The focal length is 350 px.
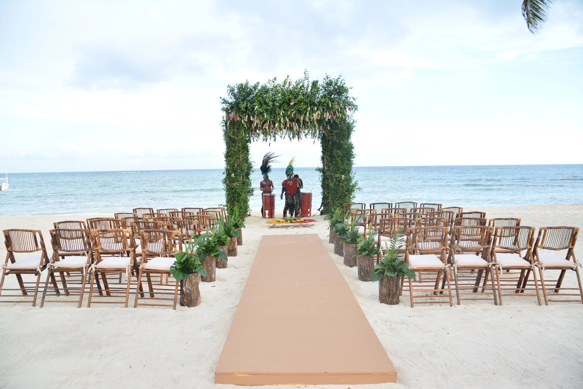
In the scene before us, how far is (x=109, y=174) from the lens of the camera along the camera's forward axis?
7112 cm

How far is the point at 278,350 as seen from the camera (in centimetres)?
289

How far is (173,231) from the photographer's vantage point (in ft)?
13.6

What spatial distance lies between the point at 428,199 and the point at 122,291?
80.5ft

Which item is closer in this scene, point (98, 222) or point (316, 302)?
point (316, 302)

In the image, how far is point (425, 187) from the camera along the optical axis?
120 feet

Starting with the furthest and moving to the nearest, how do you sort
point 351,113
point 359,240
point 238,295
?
point 351,113
point 359,240
point 238,295

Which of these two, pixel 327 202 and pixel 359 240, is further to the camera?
pixel 327 202

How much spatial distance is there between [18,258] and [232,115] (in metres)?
6.12

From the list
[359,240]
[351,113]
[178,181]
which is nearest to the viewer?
[359,240]

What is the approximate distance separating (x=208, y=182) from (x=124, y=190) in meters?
12.4

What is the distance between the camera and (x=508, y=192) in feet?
91.1

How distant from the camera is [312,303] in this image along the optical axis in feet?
12.6

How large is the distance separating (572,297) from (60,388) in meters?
5.65

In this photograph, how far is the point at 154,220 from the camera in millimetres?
5133

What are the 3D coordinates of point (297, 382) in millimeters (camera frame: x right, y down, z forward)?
(48, 1392, 2582)

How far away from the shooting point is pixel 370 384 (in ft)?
8.53

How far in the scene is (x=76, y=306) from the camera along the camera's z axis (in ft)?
13.9

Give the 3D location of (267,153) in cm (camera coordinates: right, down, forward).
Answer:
(-90, -151, 1296)

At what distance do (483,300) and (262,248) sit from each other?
379 cm

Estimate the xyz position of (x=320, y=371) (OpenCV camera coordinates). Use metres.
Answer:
(0.22, 1.32, 2.61)

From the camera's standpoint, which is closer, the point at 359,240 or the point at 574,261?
the point at 574,261

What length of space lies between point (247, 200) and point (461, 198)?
20.3m
